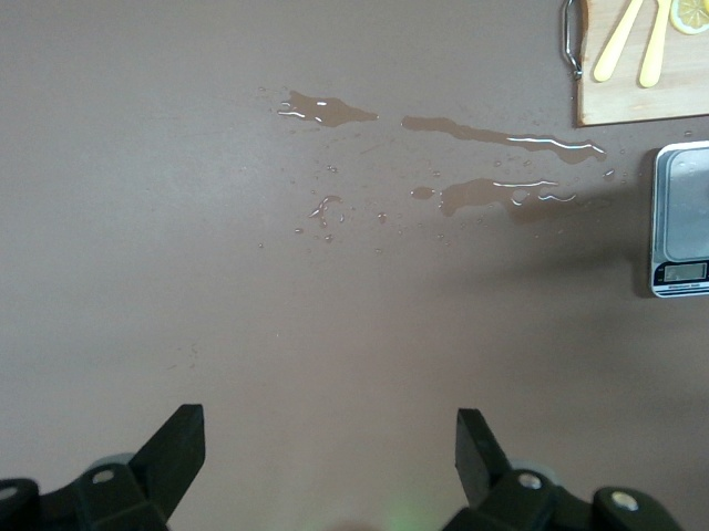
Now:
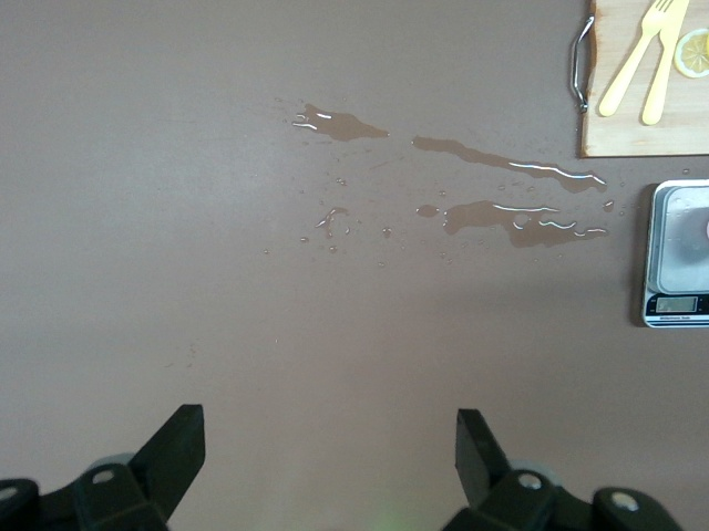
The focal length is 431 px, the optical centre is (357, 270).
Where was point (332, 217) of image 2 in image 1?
[326, 206]
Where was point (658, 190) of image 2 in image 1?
[660, 155]
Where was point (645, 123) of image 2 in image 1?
[643, 86]
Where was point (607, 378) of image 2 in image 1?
[617, 352]
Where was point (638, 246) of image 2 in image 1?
[642, 214]
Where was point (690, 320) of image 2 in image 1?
[700, 287]
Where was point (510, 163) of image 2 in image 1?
[504, 137]
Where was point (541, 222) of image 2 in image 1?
[540, 197]
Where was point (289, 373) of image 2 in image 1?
[293, 367]
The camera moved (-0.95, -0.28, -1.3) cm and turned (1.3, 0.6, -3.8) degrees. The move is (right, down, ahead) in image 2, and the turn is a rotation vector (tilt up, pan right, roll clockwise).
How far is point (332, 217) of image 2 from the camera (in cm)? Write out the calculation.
Match in image 1: (326, 206)
Lens distortion: small
With the camera's turn undone = (326, 206) rotated by (-1.3, -0.6, 3.8) degrees = (326, 214)
Parallax in x = 326 - 332 = -6 px, too small to triangulate
Estimated depth ≈ 60.5 cm
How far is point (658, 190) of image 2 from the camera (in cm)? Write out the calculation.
Match in image 1: (660, 155)
Lens distortion: small
With the camera's turn undone = (660, 155) rotated by (-1.3, -0.6, 3.8) degrees = (658, 186)
Parallax in y = 186 - 190 = -4 px, too small to triangulate
Estimated depth ≈ 56.4 cm
